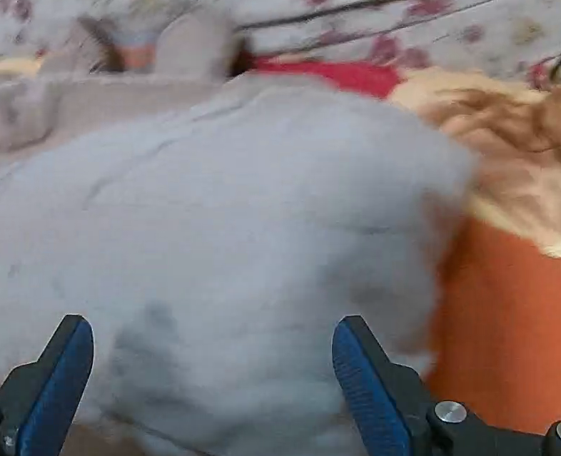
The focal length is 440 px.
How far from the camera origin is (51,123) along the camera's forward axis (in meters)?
0.224

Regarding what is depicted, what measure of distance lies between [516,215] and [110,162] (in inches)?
8.58

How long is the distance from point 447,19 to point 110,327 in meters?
0.296

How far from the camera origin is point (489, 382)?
16.5 cm

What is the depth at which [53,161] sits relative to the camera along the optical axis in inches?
8.09

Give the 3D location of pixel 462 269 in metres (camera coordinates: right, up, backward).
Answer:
(0.089, -0.020, -0.202)

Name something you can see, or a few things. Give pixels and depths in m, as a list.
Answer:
- jacket (173, 205): 0.181 m

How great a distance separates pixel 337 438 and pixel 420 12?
0.926ft

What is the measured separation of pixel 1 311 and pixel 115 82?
0.145m

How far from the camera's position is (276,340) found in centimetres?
13.4

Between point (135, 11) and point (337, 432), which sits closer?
point (337, 432)

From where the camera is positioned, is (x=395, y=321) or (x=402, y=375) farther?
(x=395, y=321)

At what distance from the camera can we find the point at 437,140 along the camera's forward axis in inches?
8.21

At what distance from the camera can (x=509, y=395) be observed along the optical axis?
16.1 cm

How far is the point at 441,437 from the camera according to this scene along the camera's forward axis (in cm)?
7.4

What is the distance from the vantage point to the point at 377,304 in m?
0.149

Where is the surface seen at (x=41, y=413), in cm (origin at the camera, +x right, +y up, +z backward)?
(-4.4, -3.6, -7.0)

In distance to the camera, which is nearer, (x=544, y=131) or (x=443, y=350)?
(x=443, y=350)
